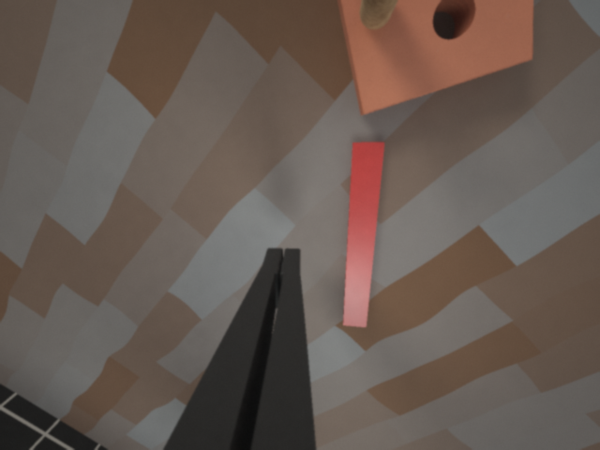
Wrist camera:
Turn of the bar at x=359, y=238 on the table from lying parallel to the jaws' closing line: 88 deg
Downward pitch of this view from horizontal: 66 deg
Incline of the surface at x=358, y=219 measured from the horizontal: 0 deg
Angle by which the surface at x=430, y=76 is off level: 0 deg
